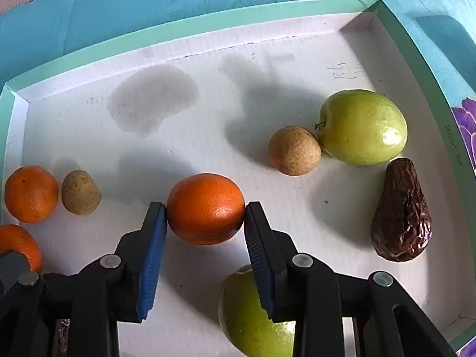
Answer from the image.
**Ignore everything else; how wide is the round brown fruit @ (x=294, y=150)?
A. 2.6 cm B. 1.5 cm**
A.

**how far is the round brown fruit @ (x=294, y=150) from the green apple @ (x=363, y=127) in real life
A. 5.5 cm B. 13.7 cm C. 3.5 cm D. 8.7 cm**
C.

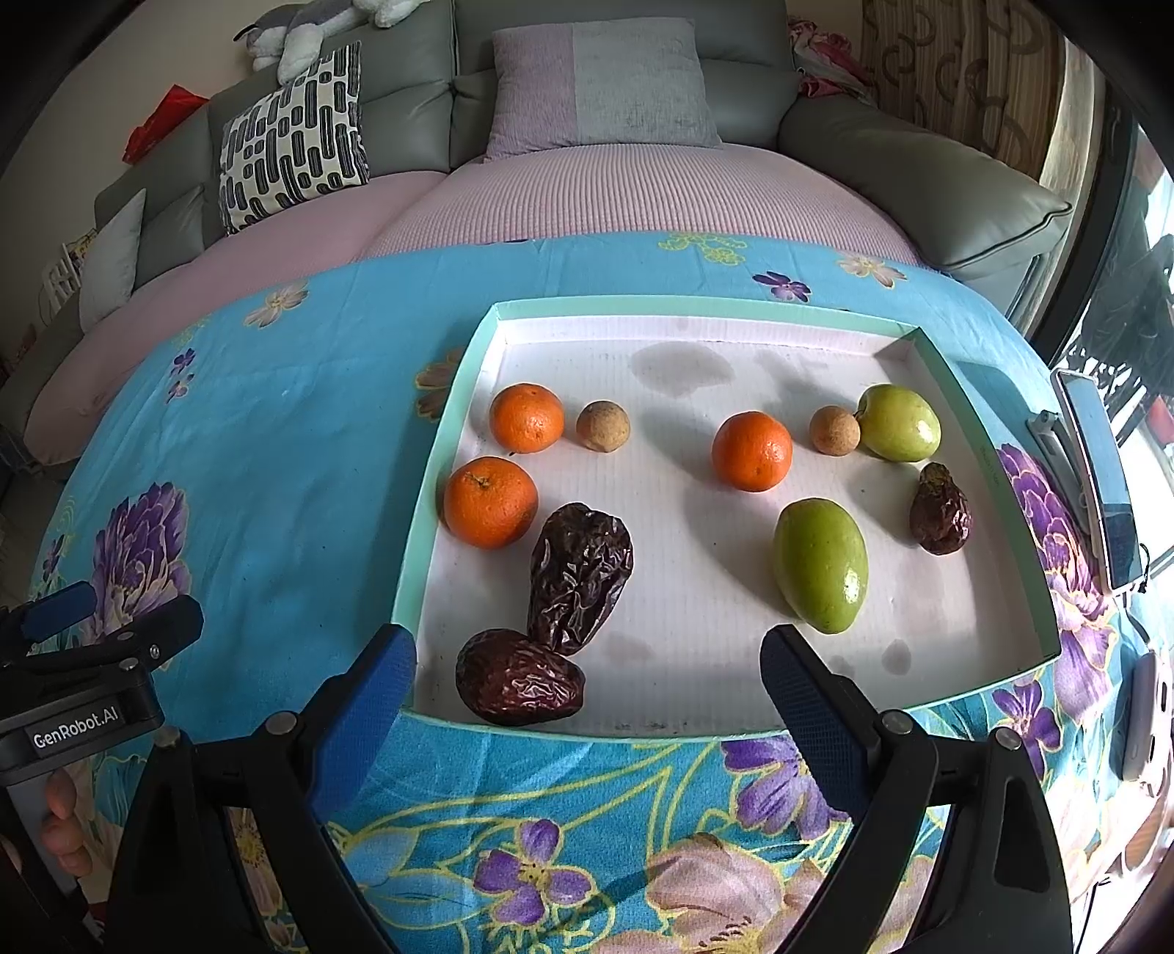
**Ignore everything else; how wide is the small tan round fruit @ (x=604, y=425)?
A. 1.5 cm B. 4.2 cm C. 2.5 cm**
C.

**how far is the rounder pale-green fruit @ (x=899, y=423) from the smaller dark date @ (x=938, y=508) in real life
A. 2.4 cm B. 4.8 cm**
B.

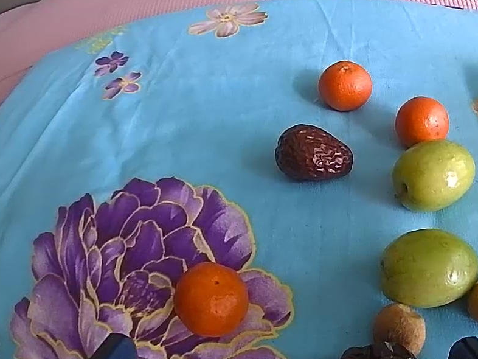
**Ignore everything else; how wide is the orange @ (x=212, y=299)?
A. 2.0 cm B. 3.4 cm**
B.

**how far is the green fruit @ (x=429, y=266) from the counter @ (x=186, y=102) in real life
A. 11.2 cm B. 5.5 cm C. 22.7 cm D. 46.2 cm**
C.

